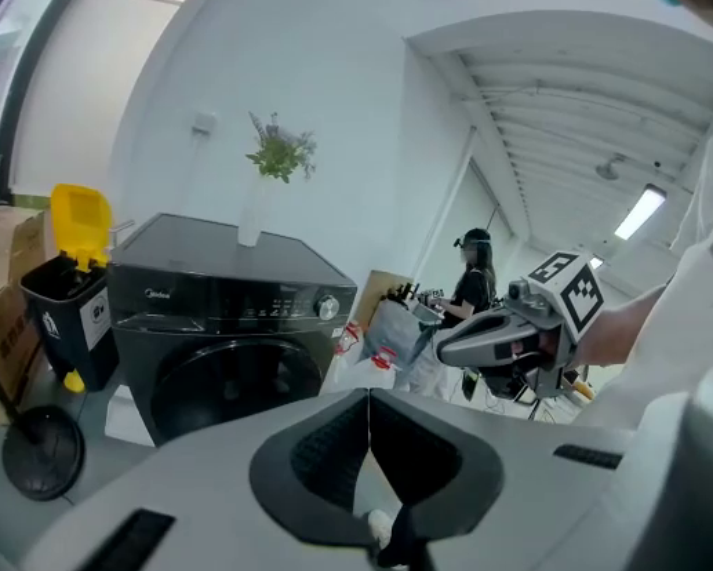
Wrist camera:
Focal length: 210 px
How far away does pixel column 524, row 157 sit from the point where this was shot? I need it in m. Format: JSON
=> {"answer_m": 1.861}
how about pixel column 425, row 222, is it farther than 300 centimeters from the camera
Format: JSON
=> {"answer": false}
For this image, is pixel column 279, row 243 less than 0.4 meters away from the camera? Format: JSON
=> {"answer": false}
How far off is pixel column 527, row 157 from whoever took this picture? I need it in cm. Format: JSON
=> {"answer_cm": 182.9}
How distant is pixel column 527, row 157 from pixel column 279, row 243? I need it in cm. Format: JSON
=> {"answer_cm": 291.9}
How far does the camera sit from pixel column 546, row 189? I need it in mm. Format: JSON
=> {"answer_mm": 2153}
